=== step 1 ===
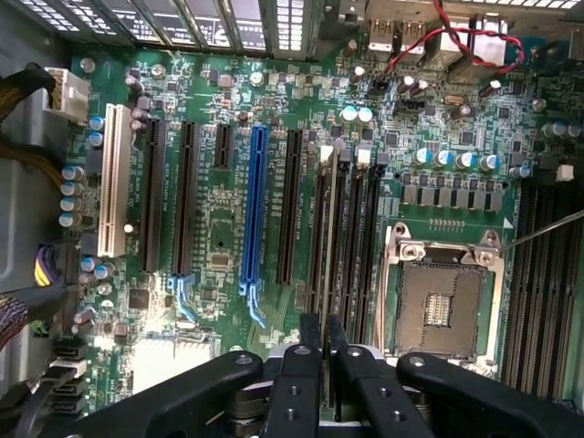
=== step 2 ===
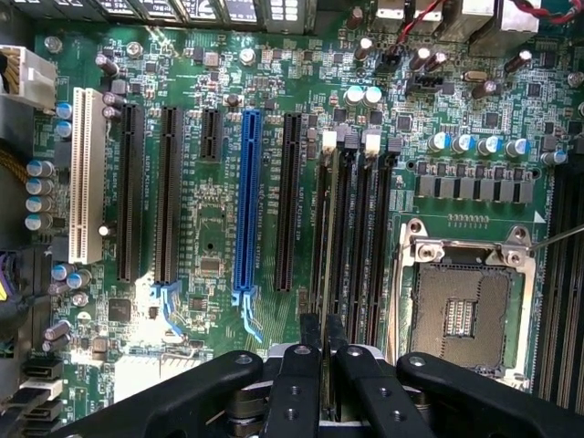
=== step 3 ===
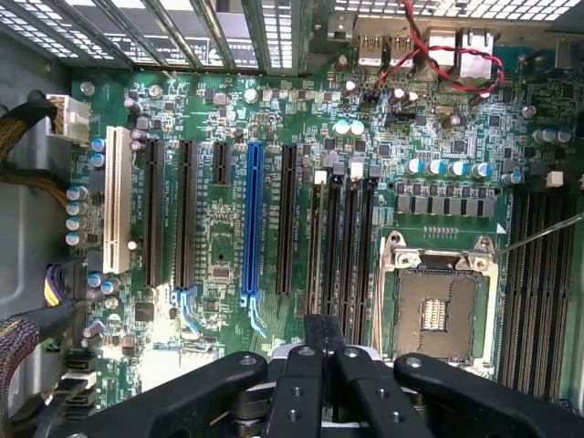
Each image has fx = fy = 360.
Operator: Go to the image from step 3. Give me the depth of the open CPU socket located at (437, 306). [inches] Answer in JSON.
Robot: {"estimate_in": 8.8}
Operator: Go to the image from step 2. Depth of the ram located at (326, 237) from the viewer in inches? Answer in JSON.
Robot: {"estimate_in": 7.2}
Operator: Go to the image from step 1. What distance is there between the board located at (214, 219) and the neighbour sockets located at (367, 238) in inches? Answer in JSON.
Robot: {"estimate_in": 3.6}
